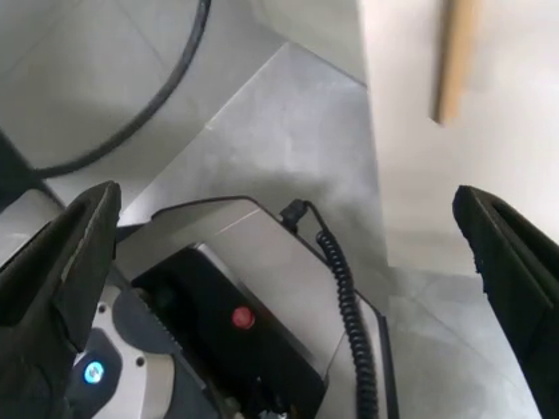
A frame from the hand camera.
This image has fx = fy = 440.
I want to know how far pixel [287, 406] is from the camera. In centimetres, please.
Depth: 70.7 centimetres.
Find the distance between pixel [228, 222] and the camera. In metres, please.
Somewhere near 0.856 metres.
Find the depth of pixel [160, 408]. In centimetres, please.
Roughly 50.9 centimetres.
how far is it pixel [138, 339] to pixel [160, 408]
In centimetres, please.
They're about 8.5 centimetres apart.
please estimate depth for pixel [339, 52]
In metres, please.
It's roughly 0.756 metres from the lens.
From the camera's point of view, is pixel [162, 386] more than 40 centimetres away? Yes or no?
Yes
